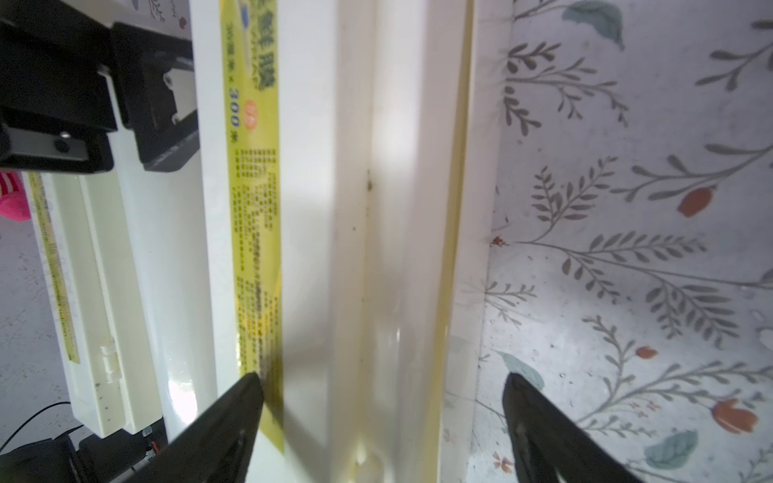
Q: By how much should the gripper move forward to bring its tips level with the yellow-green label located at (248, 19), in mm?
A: Roughly 33 millimetres.
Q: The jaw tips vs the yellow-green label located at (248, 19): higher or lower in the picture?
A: Lower.
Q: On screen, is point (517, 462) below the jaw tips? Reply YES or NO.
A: YES.
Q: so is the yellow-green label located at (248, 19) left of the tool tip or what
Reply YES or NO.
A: YES.
